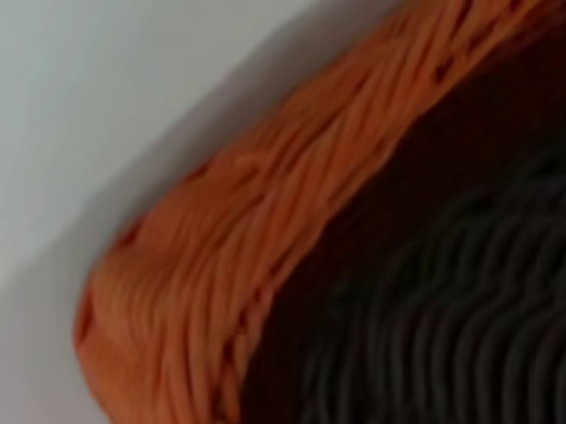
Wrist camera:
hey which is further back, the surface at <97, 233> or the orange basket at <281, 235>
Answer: the surface at <97, 233>
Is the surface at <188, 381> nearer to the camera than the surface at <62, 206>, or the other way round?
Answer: the surface at <188, 381>
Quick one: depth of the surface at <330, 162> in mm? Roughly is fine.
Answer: 213 mm
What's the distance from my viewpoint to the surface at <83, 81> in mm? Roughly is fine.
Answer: 274 mm
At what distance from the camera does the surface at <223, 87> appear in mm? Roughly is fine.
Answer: 302 mm
